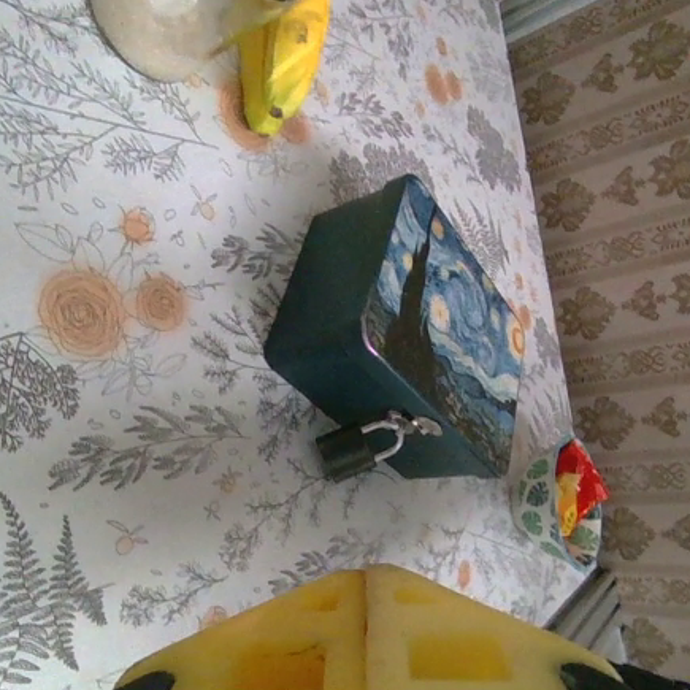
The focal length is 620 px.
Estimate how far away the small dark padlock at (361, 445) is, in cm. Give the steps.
Real size ≈ 6.8 cm
Edge pixels: (324, 461), (431, 418)
Apparent size = √((431 − 324)² + (461 − 418)²) = 115 px
Distance from the camera = focal length × real size / apparent size = 620 × 6.8 / 115 = 36.7 cm
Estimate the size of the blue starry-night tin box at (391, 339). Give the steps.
Real size ≈ 19.4 cm
Edge pixels: (323, 214), (465, 475)
Apparent size = √((465 − 323)² + (475 − 214)²) = 297 px
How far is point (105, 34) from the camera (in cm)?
29.8
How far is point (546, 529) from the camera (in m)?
0.533
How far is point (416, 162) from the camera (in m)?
0.535
